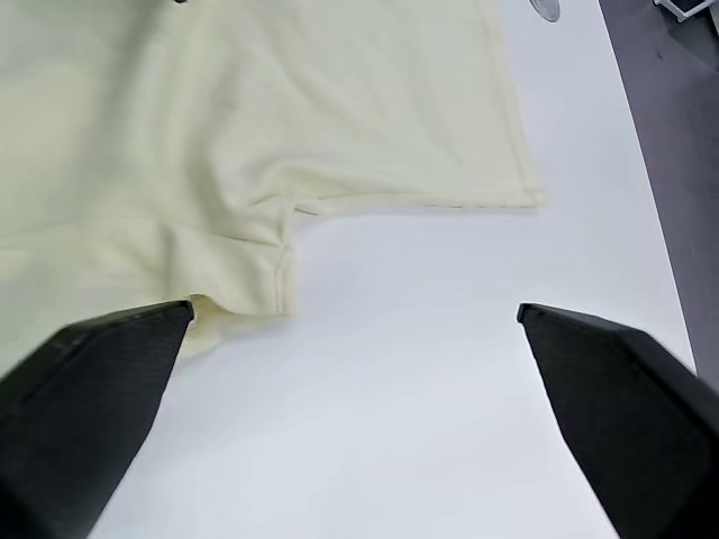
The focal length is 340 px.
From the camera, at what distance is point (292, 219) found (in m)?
0.189

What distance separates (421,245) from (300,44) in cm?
14.7

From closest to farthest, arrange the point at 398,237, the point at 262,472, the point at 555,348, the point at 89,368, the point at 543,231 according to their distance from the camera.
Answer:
the point at 89,368 → the point at 555,348 → the point at 262,472 → the point at 398,237 → the point at 543,231

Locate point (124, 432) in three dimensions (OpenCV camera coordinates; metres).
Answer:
(-0.050, 0.031, 0.072)

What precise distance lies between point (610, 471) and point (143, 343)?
0.102 metres

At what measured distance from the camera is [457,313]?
0.226m

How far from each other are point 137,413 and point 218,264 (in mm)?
99

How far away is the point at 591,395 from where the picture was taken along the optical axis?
0.230 ft

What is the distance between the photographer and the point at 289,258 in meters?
0.182

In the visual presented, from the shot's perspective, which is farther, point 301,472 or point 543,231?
point 543,231

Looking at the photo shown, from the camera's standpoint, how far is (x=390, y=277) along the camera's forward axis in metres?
0.209

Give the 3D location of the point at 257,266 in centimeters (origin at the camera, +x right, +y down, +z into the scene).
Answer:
(-5.1, -1.1, 17.2)

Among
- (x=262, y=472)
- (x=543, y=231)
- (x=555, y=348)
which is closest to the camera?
(x=555, y=348)

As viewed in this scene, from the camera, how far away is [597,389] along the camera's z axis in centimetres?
6.8

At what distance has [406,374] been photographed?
202 mm

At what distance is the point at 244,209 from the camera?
172 mm

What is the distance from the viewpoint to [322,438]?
0.585 feet

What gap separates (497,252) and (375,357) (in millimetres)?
130

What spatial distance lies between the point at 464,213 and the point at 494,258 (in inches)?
1.59

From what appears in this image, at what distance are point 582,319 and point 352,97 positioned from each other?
0.671 feet

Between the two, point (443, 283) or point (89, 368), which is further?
point (443, 283)

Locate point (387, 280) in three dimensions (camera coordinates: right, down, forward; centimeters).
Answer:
(1.7, -0.5, 20.8)

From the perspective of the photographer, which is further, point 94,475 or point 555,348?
point 555,348
